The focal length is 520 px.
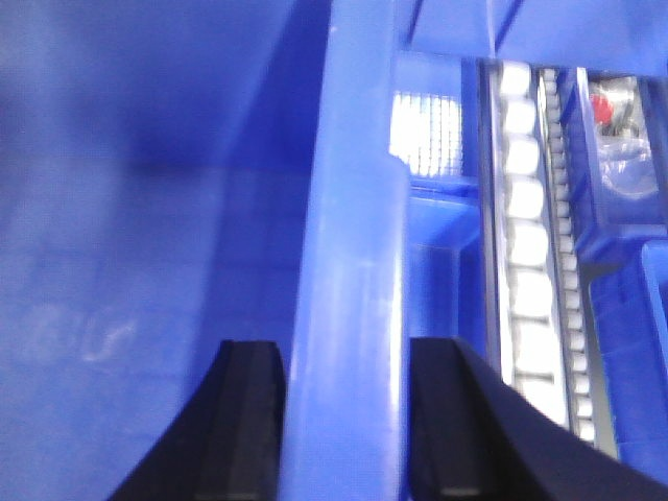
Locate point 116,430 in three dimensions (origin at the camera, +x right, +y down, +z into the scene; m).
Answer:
(-0.104, 0.095, 0.251)

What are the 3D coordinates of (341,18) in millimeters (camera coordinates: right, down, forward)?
(2, -62, 149)

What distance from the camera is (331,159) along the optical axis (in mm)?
128

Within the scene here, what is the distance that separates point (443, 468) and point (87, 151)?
28.9 centimetres

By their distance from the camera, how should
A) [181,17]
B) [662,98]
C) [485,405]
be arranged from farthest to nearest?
[662,98] > [181,17] > [485,405]

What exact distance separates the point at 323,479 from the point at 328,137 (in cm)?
7.9

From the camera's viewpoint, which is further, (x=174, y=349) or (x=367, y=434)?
(x=174, y=349)

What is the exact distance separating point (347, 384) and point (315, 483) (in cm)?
1.8

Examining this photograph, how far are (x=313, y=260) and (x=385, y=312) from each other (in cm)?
2.0

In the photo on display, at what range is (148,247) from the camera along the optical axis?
0.291m

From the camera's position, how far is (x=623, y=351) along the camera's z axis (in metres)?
0.762

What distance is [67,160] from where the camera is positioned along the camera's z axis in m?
0.311

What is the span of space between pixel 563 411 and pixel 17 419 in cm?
30.8

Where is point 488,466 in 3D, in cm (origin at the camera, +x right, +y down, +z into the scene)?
(2.4, 3.6, 8.1)

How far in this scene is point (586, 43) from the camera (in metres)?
0.391

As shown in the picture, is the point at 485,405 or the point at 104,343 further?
the point at 104,343

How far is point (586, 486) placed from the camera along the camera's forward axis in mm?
65

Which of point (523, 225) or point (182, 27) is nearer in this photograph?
point (182, 27)

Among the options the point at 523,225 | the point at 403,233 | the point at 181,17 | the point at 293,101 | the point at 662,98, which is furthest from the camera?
the point at 662,98

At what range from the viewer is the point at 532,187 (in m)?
0.372

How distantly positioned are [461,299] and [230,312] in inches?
25.77

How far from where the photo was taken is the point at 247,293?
27.9 centimetres

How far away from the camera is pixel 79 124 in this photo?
286 mm
